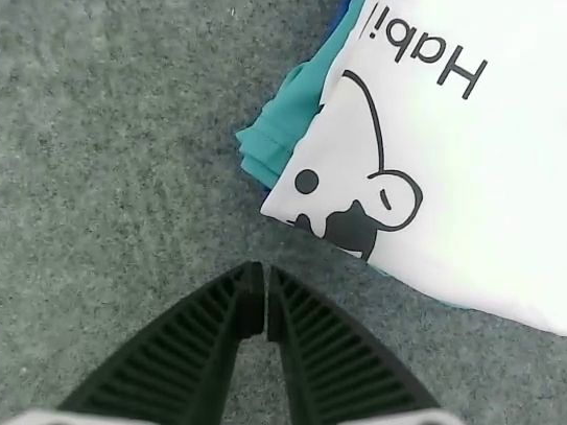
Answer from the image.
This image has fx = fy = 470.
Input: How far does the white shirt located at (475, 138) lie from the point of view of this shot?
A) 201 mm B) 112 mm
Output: A) 201 mm
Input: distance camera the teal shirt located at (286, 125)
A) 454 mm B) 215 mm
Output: B) 215 mm
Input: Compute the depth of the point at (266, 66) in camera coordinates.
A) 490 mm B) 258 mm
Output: B) 258 mm
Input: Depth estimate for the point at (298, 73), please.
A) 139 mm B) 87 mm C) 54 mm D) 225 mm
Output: D) 225 mm
